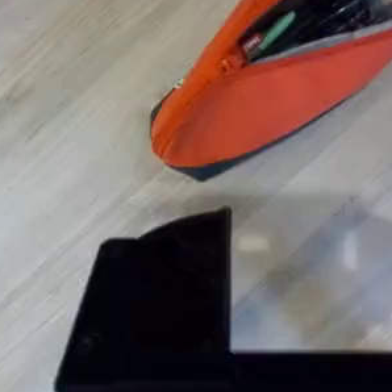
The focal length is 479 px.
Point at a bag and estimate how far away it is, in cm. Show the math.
Pixel: (275, 74)
Edge pixels: (236, 6), (316, 119)
Size in pixels = sqrt((316 - 236)**2 + (119 - 6)**2) = 138 px
Real size ~ 10.6 cm
Depth = focal length * real size / size in pixels = 479 * 10.6 / 138 = 36.8 cm
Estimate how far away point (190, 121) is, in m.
0.348
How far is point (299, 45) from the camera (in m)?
0.355
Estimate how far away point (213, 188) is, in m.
0.415
